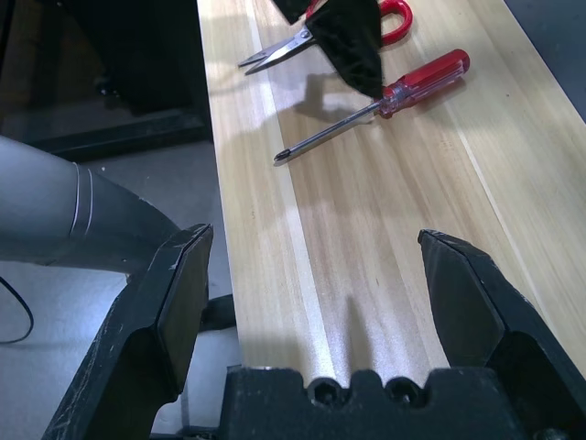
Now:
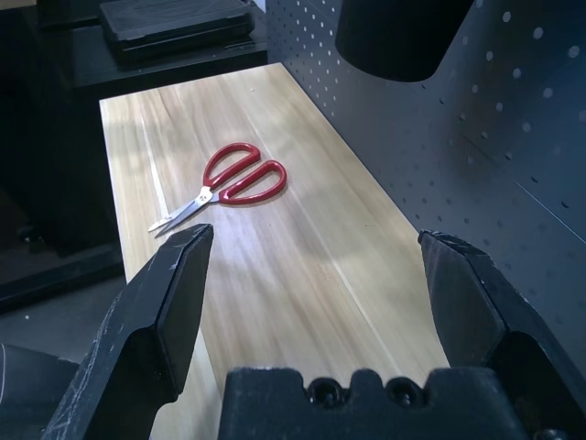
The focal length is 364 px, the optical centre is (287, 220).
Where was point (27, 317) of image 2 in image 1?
[103, 169]
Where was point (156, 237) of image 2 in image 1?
[246, 74]
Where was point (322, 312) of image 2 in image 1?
[438, 187]
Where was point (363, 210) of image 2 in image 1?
[507, 76]
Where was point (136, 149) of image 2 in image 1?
out of view
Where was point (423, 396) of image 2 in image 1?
on the gripper
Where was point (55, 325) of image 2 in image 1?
[127, 180]
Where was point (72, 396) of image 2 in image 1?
on the gripper
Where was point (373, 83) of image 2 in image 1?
out of view
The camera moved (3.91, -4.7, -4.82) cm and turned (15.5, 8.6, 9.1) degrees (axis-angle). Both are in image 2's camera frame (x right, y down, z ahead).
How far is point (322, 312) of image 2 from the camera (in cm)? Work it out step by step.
Match in image 1: (438, 187)
Lens distortion: small
Corrected for the turn = (438, 187) rotated by (-15.5, -8.6, -9.1) degrees = (379, 267)
Shift in x = 379 - 322 = 57 px
Pixels from centre = 379 - 287 = 92 px
Depth = (focal length × move right - pixels from centre × move ahead) / shift = (364 × 3.91 - 92 × (-4.82)) / 57 = (1423.24 - (-443.44)) / 57 = 1866.68 / 57 = 32.7 cm
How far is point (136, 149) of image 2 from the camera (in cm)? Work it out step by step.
Match in image 1: out of view, so can't triangulate
Estimated depth ≈ 46.1 cm
